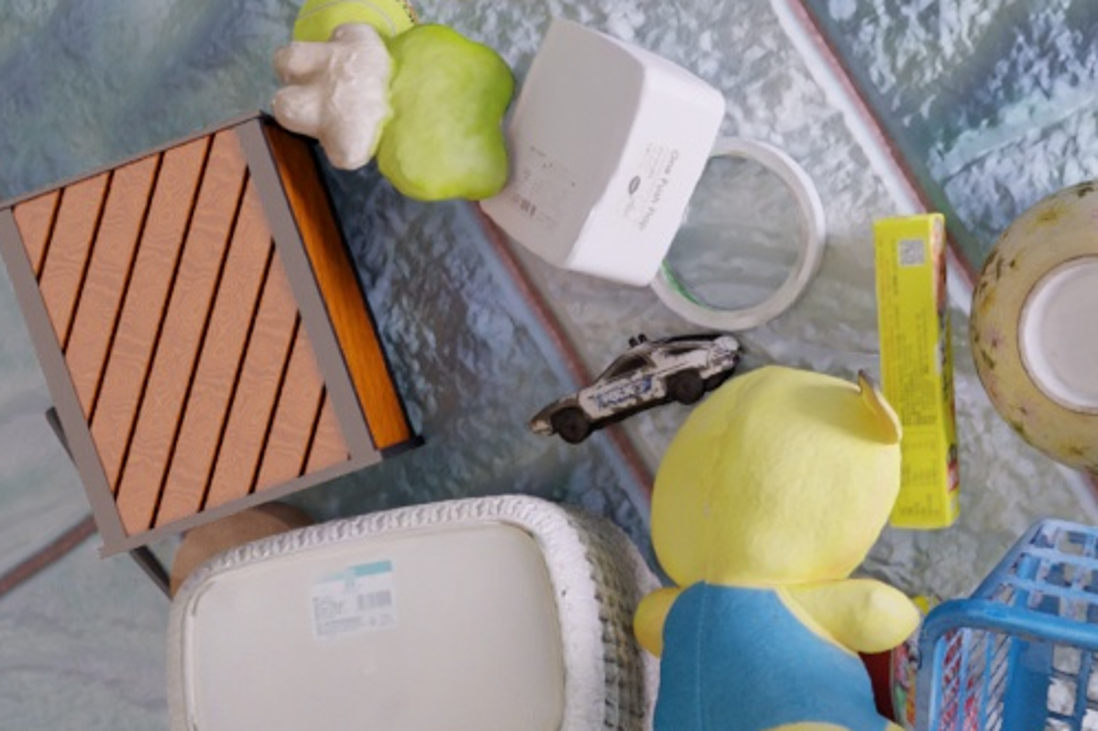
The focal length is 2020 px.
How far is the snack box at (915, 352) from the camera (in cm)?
96.4
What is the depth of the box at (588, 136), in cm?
98.3
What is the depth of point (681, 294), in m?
0.987
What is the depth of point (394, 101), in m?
0.943
